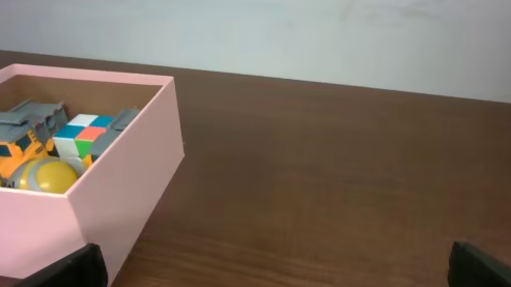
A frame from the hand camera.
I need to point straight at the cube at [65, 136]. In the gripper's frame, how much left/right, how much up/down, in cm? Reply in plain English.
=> Aligning the claw with the cube at [65, 136] in gripper coordinates takes 21.4 cm to the left and 7.1 cm down.
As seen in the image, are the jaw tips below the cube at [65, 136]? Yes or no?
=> Yes.
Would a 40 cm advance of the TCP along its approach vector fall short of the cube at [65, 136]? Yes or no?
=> no
